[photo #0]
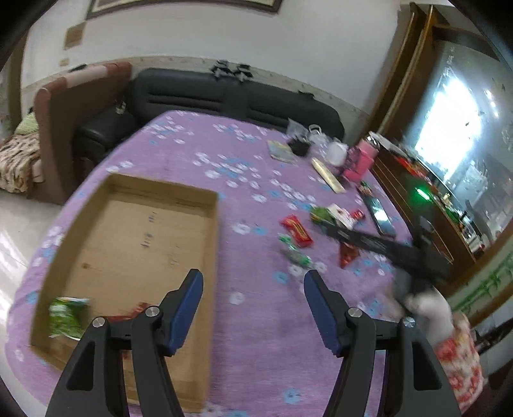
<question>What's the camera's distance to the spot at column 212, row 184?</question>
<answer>about 374 millimeters</answer>
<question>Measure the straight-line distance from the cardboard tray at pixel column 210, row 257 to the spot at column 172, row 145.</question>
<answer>about 340 millimeters</answer>
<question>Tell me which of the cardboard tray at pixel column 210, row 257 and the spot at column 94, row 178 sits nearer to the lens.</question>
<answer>the cardboard tray at pixel column 210, row 257</answer>
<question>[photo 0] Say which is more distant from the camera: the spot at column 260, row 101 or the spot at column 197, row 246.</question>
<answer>the spot at column 260, row 101</answer>
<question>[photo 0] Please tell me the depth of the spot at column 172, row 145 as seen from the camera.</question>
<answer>about 437 millimeters</answer>
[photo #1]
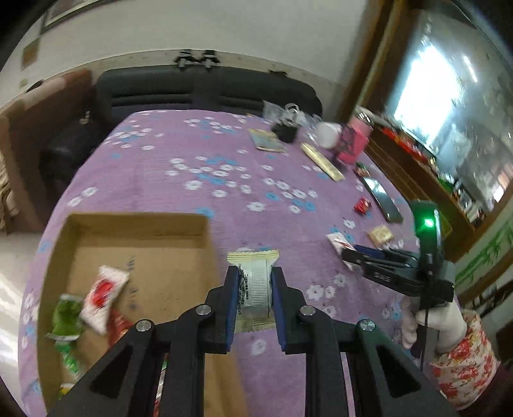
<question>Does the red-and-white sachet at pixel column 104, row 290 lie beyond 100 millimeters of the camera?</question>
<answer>yes</answer>
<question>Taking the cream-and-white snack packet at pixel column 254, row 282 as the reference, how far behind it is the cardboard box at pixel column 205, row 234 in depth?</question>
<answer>about 124 millimeters</answer>
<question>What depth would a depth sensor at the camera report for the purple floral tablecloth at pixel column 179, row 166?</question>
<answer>about 341 millimeters</answer>
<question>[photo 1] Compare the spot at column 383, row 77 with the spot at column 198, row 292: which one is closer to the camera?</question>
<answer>the spot at column 198, row 292</answer>
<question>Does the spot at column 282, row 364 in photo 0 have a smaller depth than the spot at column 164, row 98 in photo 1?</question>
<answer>yes</answer>
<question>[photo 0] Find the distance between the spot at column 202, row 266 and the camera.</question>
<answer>about 249 millimeters</answer>
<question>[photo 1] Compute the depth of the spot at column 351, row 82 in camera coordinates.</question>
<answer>about 1206 millimeters</answer>
